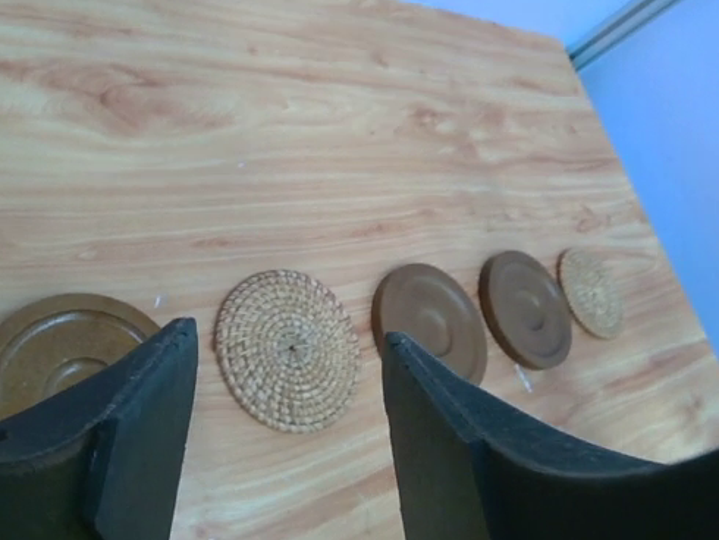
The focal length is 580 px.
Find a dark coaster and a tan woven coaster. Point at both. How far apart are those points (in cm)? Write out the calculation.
Dark coaster: pixel (420, 301), depth ≈ 44.1 cm
Tan woven coaster: pixel (286, 338), depth ≈ 36.8 cm
Offset in the image plane ≈ 10.4 cm
Depth offset = 44.1 - 36.8 = 7.3 cm
Total distance = √(offset in the image plane² + depth offset²) = √(10.4² + 7.3²) = 12.7 cm
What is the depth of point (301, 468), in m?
0.345
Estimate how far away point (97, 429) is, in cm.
7.9
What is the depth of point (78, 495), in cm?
6.9
